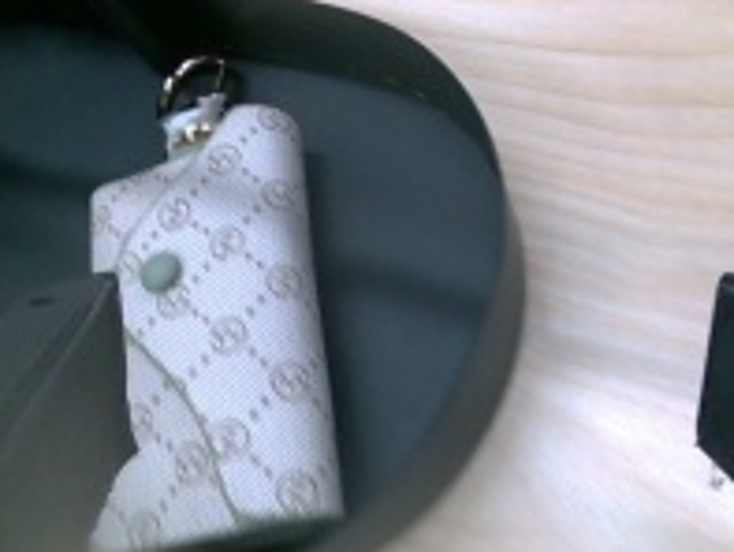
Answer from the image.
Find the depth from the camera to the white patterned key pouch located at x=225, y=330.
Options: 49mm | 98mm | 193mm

193mm

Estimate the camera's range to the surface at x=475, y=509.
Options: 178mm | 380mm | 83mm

178mm

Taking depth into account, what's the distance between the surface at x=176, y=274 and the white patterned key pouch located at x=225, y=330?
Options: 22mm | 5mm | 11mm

22mm

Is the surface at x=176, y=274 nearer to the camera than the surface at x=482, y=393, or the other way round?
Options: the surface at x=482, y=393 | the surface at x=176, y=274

the surface at x=482, y=393

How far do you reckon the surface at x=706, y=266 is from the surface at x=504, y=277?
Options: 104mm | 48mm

48mm

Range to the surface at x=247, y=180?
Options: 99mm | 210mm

210mm

